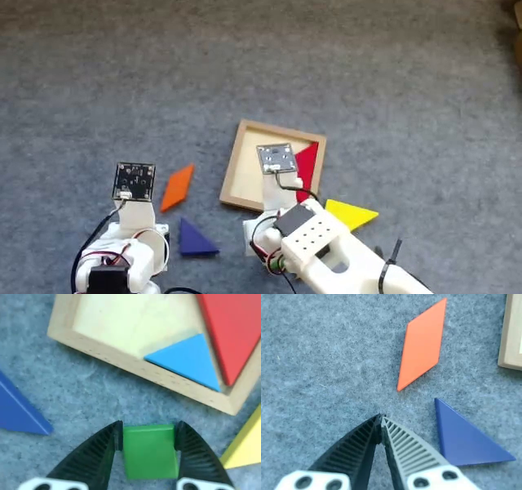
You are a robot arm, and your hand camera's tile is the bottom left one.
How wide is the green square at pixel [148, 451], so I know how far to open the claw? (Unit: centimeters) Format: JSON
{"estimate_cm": 3.3}
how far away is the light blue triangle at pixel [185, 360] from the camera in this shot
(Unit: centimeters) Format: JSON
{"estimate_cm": 10.1}
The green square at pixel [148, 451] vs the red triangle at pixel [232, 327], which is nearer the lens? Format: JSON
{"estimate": "red triangle"}
